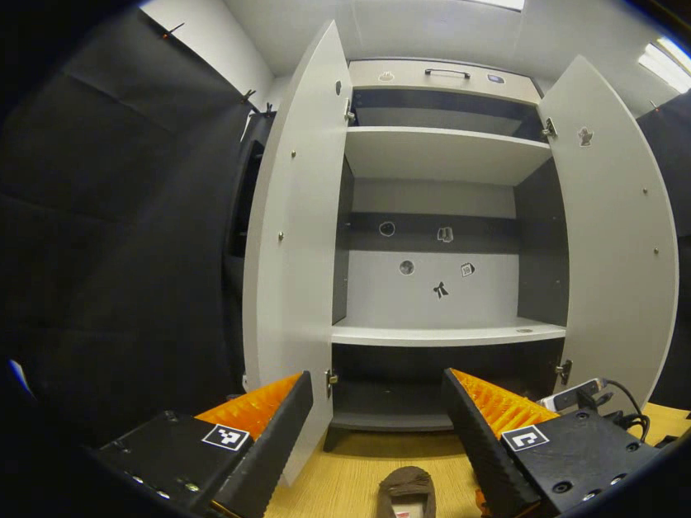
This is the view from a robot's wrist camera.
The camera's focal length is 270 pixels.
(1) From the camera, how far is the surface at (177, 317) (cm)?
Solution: 70.3 cm
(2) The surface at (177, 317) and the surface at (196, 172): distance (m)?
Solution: 0.560 m
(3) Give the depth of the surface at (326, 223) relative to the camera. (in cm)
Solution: 40.0 cm
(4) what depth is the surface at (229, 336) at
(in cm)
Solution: 92.2 cm
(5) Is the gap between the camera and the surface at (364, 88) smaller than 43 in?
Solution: yes
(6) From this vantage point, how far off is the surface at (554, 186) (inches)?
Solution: 16.2 in
